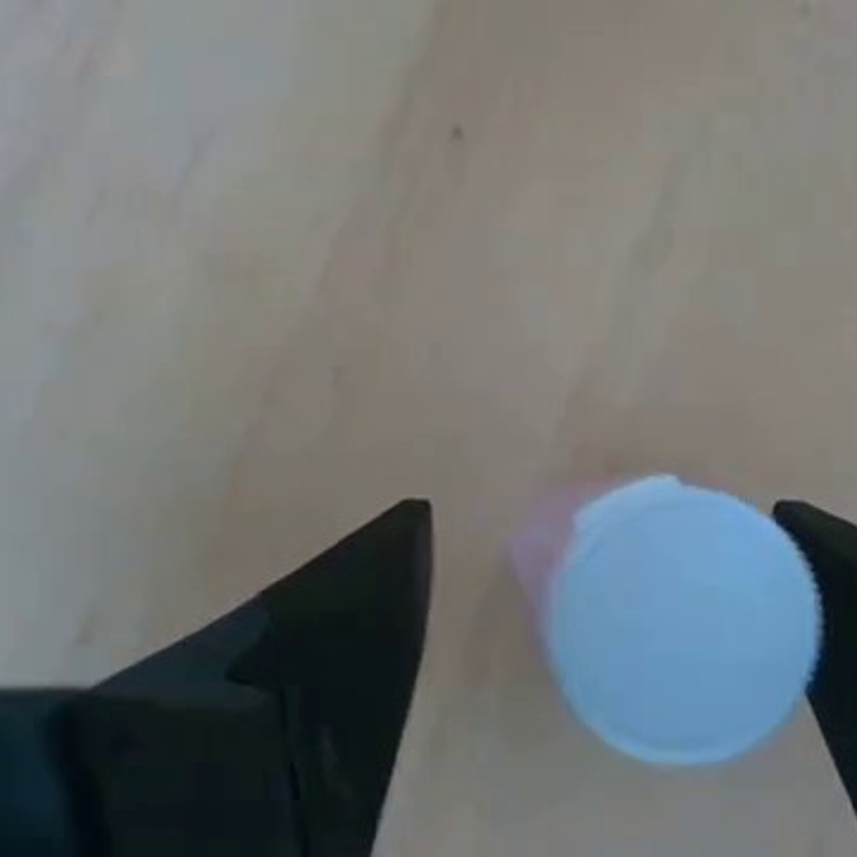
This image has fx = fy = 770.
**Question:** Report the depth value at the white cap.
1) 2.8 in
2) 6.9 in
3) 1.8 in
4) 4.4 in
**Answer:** 1)

